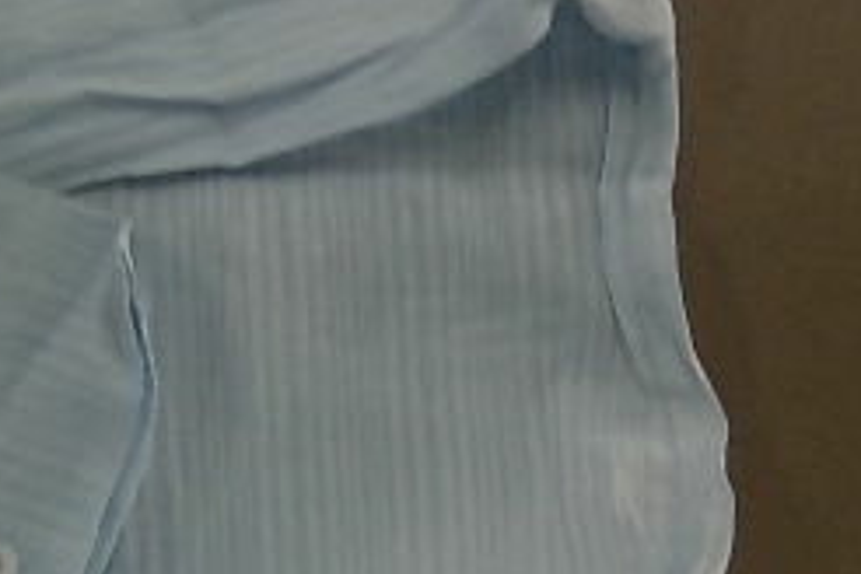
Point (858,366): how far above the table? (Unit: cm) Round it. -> 0 cm
